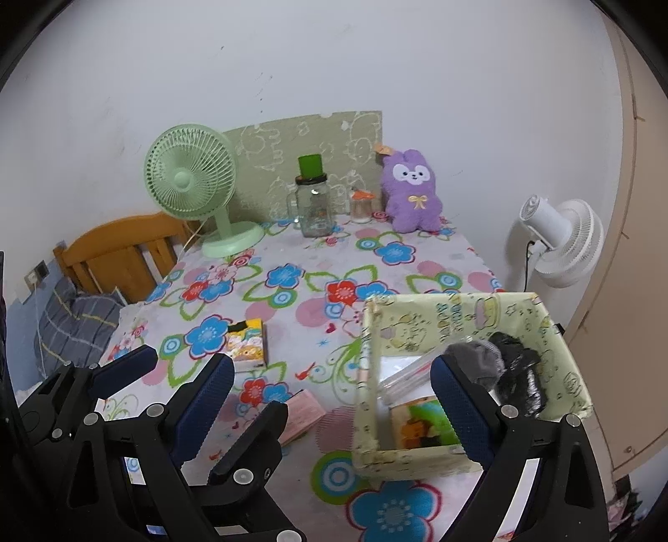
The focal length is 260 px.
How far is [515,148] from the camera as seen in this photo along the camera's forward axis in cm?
53.8

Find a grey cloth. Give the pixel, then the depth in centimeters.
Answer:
(480, 359), 18.4 centimeters

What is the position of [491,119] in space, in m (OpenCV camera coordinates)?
(0.445, -0.465, 0.502)

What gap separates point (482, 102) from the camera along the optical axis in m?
0.47

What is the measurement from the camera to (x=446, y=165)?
0.60m

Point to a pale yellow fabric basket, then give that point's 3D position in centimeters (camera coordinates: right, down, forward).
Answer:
(472, 321), at (14.8, 3.8, 24.1)

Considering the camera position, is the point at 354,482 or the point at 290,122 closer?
the point at 354,482

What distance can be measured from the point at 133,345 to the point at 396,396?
1.440ft

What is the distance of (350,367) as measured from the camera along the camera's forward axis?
11.72 inches

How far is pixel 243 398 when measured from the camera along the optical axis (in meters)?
0.27

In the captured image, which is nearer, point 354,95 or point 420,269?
point 420,269

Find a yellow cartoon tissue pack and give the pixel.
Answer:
(249, 344)

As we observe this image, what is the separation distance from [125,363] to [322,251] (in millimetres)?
445

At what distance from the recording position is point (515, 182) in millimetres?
602

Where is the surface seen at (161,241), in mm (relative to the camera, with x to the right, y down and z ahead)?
(-563, -148, 706)

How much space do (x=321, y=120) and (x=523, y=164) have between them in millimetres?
618

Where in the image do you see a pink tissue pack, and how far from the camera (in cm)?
[303, 413], 24.5 cm

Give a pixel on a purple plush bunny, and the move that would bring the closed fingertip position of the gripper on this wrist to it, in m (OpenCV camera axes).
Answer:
[411, 192], offset (0.179, -0.247, 0.405)

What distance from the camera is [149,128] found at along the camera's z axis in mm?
513

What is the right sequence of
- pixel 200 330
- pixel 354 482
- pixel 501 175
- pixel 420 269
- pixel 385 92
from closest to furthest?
1. pixel 354 482
2. pixel 200 330
3. pixel 420 269
4. pixel 385 92
5. pixel 501 175

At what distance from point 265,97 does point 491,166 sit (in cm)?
65.0

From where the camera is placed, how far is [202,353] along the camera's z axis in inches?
13.14
